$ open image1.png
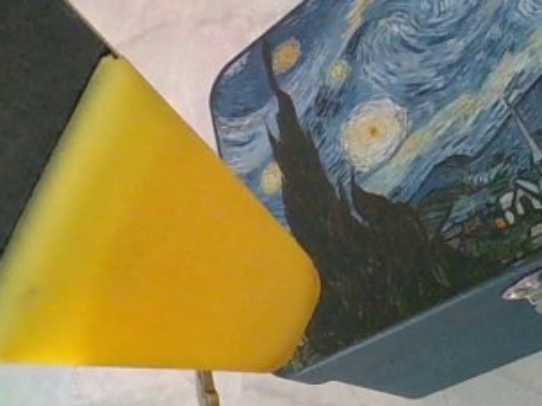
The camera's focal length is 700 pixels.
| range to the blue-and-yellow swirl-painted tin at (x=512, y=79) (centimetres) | 19.0 |
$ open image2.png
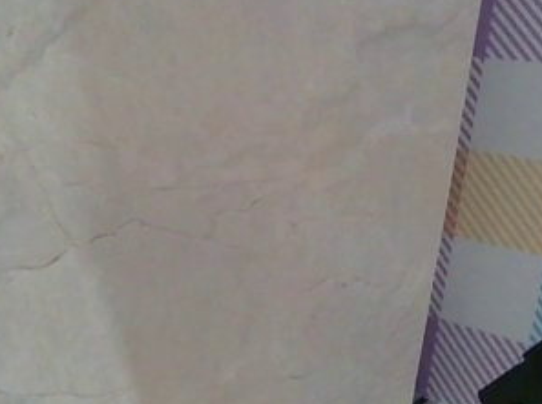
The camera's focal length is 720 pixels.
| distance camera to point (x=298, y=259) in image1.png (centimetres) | 8.6 |
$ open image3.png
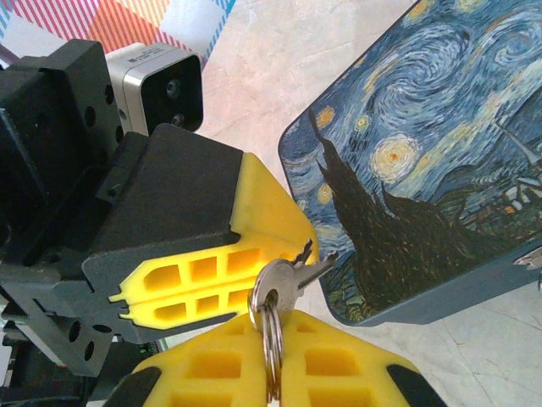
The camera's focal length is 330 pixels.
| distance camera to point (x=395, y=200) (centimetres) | 14.7 |
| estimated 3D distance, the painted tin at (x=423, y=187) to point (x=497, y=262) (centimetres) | 3.9 |
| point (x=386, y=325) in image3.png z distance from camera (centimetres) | 21.0 |
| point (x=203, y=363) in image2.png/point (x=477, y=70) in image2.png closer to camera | point (x=203, y=363) in image2.png |
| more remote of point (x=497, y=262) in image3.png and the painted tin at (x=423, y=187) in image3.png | painted tin at (x=423, y=187) in image3.png |
